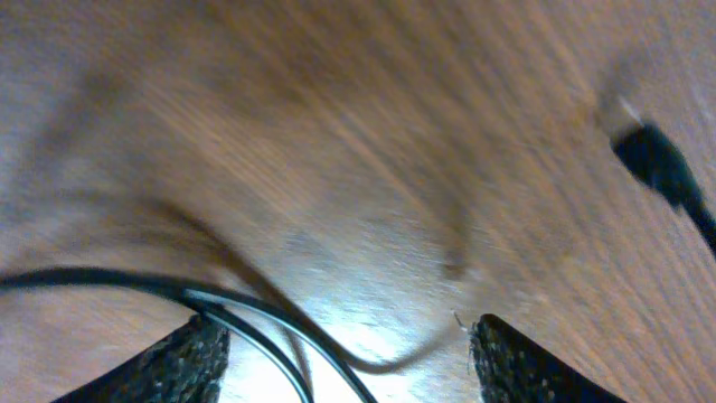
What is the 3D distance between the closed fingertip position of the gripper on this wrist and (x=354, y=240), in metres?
0.02

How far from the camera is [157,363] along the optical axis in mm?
65

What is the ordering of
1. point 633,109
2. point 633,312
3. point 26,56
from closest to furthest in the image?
point 26,56 → point 633,109 → point 633,312

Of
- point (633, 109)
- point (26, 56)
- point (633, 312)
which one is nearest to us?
point (26, 56)

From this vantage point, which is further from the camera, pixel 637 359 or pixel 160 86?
pixel 637 359

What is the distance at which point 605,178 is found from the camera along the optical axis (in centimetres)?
10.6

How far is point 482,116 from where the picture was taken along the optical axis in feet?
0.30

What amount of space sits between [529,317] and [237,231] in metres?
0.10

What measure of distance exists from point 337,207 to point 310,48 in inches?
1.51

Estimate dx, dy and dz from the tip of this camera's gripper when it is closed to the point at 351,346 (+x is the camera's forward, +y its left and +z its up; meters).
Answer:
(0.016, 0.001, -0.010)

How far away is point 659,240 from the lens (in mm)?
118

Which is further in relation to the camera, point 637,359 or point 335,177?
point 637,359

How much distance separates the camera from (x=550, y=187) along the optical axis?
4.08 inches

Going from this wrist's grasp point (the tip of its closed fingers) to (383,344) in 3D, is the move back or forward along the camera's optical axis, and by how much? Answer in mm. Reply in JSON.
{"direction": "forward", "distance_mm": 17}

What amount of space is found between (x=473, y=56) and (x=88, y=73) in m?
0.08

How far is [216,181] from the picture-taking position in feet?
0.28

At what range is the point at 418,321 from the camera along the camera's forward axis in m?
0.11

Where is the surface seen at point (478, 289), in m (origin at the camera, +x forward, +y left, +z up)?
(0.112, -0.037, -0.027)

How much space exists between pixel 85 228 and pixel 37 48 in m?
0.04

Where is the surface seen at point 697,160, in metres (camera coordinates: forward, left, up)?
(0.110, -0.103, 0.013)

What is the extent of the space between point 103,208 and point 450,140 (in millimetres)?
85

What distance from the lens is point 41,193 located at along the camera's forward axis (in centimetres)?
8.0

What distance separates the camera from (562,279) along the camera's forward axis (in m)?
0.12

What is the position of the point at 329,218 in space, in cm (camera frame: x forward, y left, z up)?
(9.5, 0.8, -0.4)

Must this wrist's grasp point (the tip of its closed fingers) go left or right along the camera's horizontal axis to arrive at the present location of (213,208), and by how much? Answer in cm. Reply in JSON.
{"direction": "left", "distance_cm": 3.5}

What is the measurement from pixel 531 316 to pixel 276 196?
9.2 cm

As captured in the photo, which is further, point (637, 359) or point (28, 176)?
point (637, 359)
